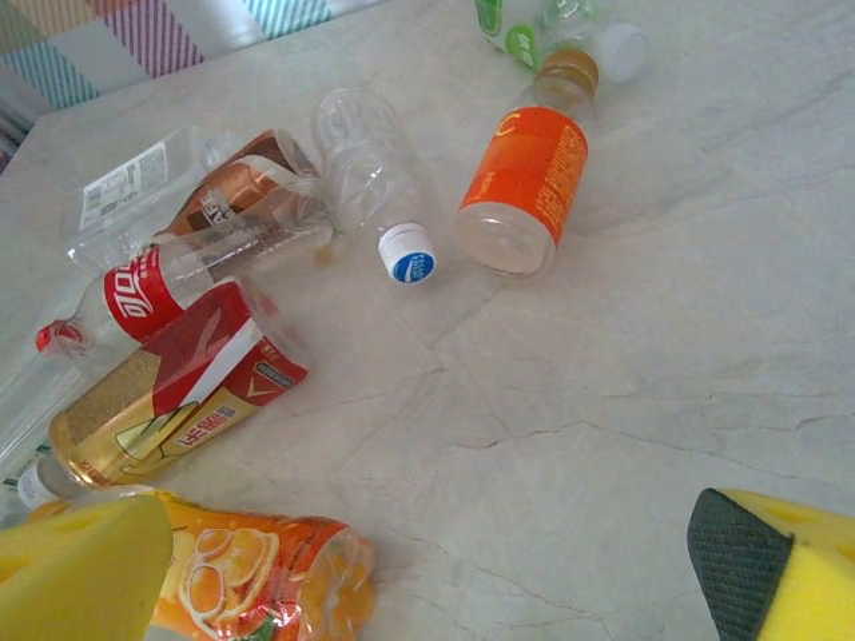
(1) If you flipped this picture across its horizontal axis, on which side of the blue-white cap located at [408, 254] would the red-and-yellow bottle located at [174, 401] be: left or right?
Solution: left
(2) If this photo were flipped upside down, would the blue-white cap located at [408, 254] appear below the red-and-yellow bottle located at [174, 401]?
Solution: yes
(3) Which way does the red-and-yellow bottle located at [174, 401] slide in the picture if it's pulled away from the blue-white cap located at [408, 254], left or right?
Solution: left
